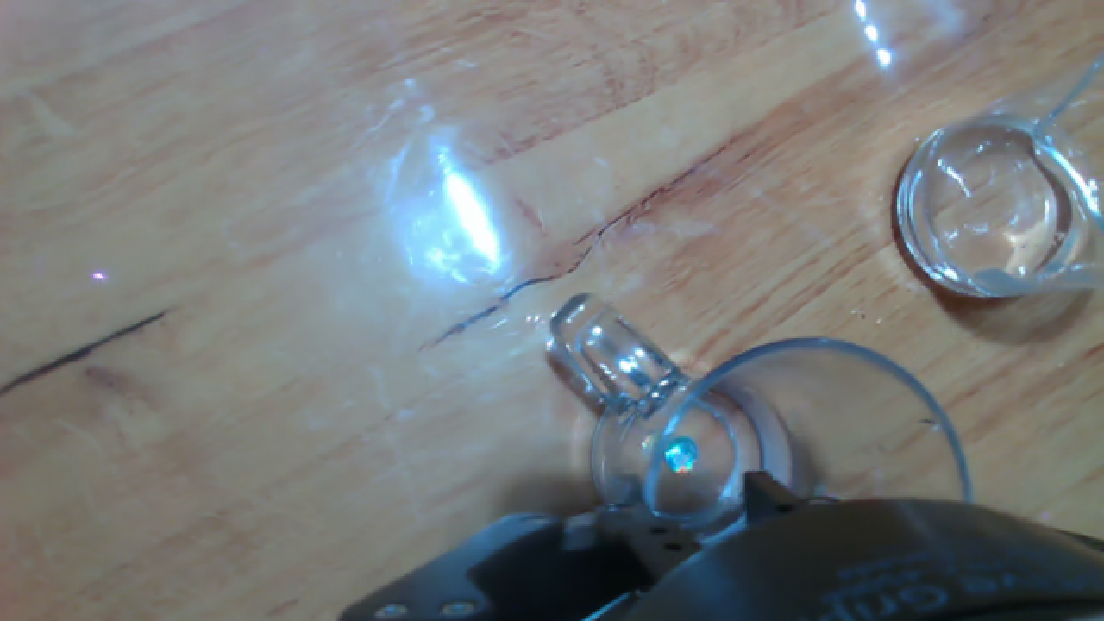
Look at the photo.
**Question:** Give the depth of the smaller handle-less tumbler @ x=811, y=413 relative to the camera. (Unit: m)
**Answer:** 0.322

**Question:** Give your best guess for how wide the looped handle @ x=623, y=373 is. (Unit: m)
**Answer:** 0.036

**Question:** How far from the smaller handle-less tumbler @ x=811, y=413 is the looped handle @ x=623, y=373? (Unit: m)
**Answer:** 0.079

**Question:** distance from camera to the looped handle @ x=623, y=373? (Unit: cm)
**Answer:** 33.3

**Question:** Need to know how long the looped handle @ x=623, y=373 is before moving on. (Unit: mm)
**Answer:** 55

